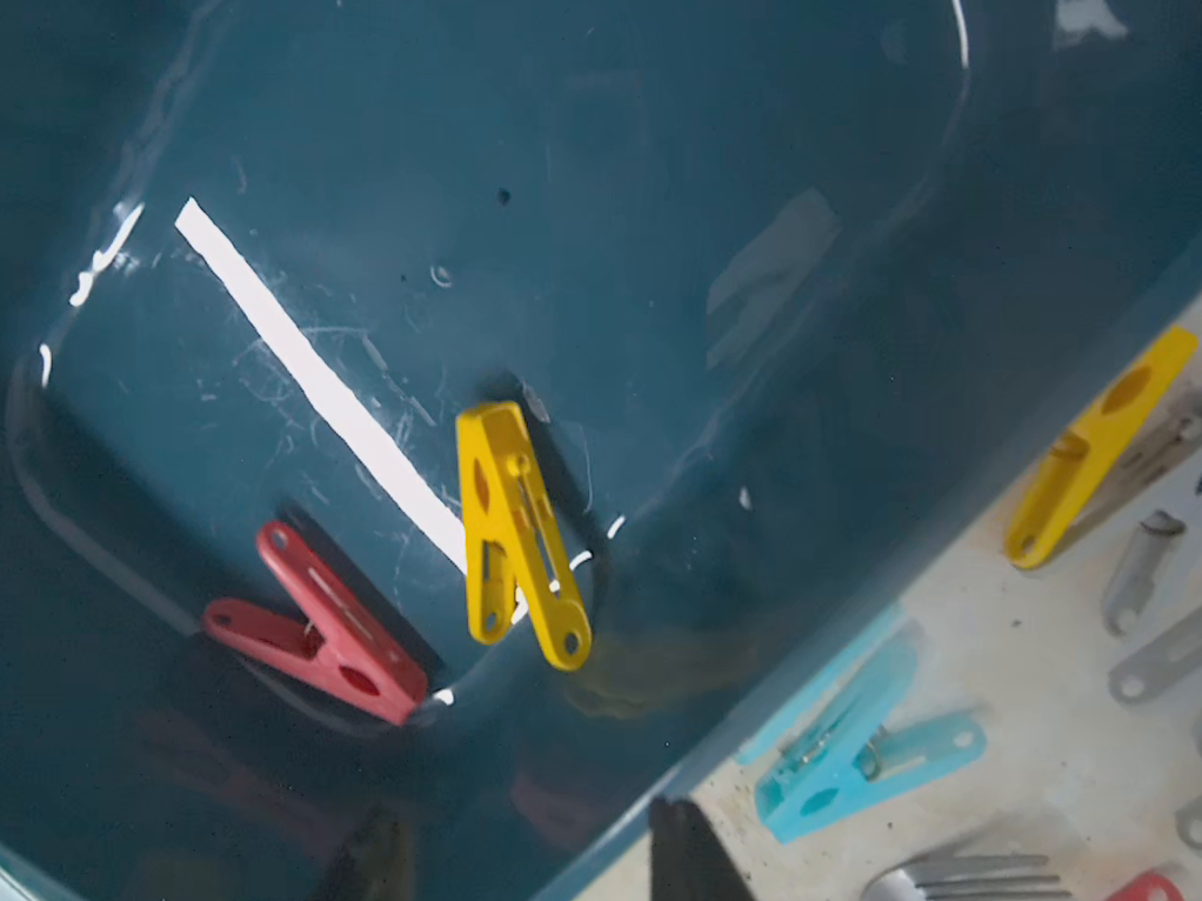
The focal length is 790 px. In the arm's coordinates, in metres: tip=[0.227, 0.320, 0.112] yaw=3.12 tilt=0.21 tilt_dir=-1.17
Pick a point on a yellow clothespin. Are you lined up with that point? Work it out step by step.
Yellow clothespin: pixel (515, 551)
Where the gripper would land: (576, 472)
Gap right in the picture ≈ -0.013 m
Gap up in the picture ≈ -0.013 m
Picture right, in the arm's axes = (cos(yaw), sin(yaw)) = (cos(3.12), sin(3.12)) = (-1.000, 0.022)
Picture up, in the arm's axes = (-sin(yaw), cos(yaw)) = (-0.022, -1.000)
Move = gap right × picture right + gap up × picture up = -0.013 × (-1.000, 0.022) + (-0.013) × (-0.022, -1.000) = (0.013, 0.013) m
Goal = tip + move = (0.227, 0.320) + (0.013, 0.013) = (0.240, 0.333) m
Length of the move = √(0.013² + 0.013²) = 0.018 m
Lined up (within 0.02 m)? 0.018 < 0.02, so yes
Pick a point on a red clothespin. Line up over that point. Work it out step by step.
Red clothespin: pixel (342, 654)
Where the gripper would land: (576, 472)
Gap right in the picture ≈ -0.055 m
Gap up in the picture ≈ -0.042 m
Picture right, in the arm's axes = (cos(yaw), sin(yaw)) = (cos(3.12), sin(3.12)) = (-1.000, 0.022)
Picture up, in the arm's axes = (-sin(yaw), cos(yaw)) = (-0.022, -1.000)
Move = gap right × picture right + gap up × picture up = -0.055 × (-1.000, 0.022) + (-0.042) × (-0.022, -1.000) = (0.056, 0.041) m
Goal = tip + move = (0.227, 0.320) + (0.056, 0.041) = (0.283, 0.361) m
Length of the move = √(0.056² + 0.041²) = 0.069 m
Lined up to begin with (within 0.02 m)? 0.069 ≥ 0.02, so no
